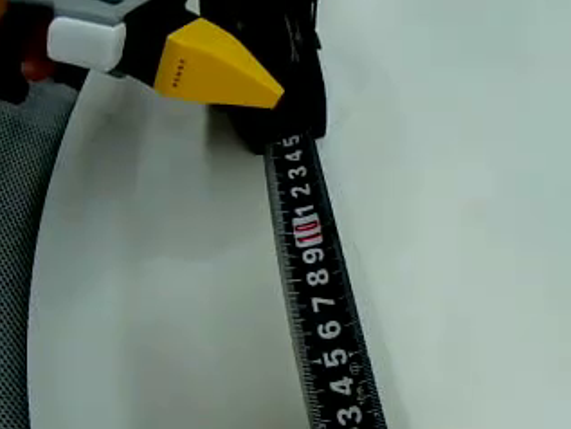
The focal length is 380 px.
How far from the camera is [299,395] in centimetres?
12.9

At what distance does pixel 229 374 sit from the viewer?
0.14 meters

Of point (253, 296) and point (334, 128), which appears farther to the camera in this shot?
point (334, 128)

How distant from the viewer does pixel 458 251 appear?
139 millimetres

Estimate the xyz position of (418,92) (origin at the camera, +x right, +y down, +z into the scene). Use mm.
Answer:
(66, -67, 186)

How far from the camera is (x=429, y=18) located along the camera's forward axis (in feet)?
0.72

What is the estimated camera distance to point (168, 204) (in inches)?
7.58

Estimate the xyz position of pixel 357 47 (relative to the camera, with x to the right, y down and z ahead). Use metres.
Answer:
(0.038, -0.104, 0.217)

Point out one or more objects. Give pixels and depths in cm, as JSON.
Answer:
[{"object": "case", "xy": [296, 54], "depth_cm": 15.2}, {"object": "table", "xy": [570, 177], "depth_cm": 14.1}, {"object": "blade", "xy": [321, 305], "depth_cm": 12.5}]

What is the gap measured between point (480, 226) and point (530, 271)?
1.11 inches

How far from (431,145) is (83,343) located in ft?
0.64

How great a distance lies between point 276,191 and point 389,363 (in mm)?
79

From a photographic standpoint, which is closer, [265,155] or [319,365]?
[319,365]

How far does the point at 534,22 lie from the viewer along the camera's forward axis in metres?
0.20

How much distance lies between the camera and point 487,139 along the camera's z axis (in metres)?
0.16

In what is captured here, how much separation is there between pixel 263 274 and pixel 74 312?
0.11 m

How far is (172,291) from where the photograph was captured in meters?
0.17

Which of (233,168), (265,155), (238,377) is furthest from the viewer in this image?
(233,168)
